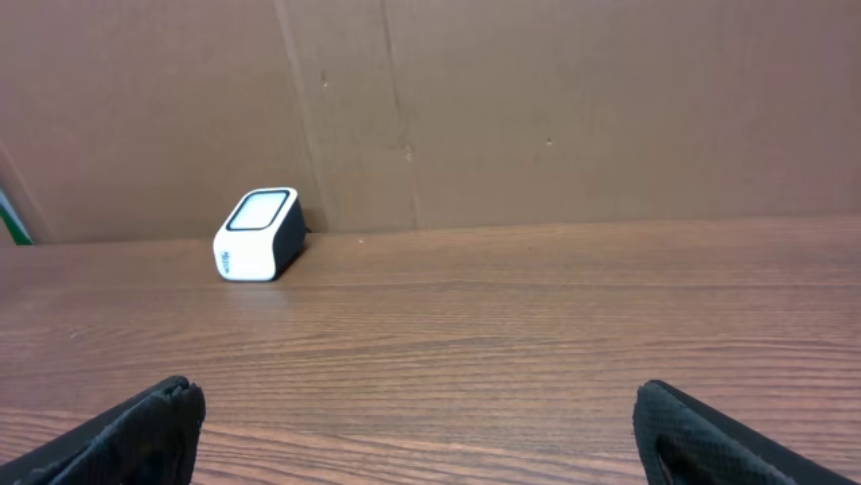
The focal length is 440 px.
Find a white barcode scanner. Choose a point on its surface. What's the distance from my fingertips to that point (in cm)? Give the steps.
Where the fingertips would meet: at (425, 401), depth ~ 9.5 cm
White barcode scanner: at (258, 243), depth ~ 55.4 cm
Forward = object depth - fingertip depth = 55.4 - 9.5 = 45.9 cm
Right of the fingertips ~ -21.3 cm
Down from the fingertips ~ -3.2 cm
Distance = sqrt(forward**2 + right**2 + down**2) = sqrt(45.9**2 + (-21.3)**2 + (-3.2)**2) = 50.7 cm
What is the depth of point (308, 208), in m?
0.70
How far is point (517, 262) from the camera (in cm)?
53.3
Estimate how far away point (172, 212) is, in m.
0.77
